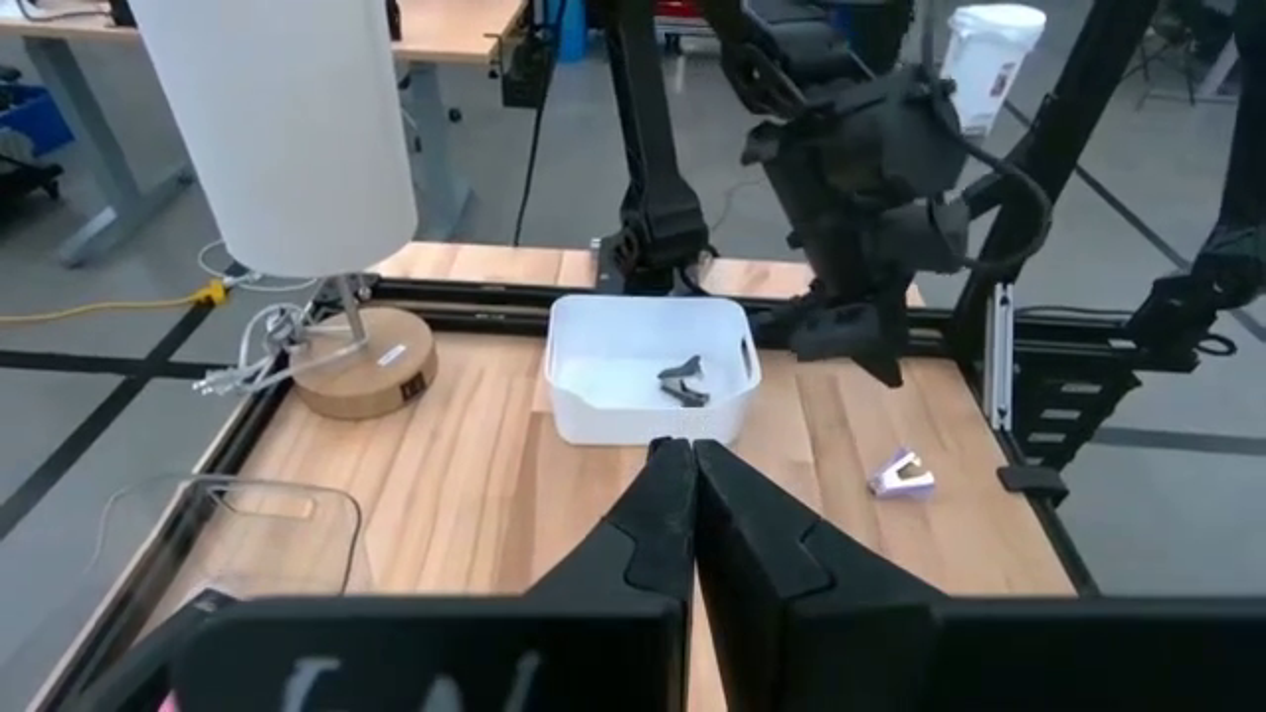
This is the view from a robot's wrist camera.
object length the white bin at (x=622, y=337): 8.4 in
depth to the white bin at (x=622, y=337): 26.7 in
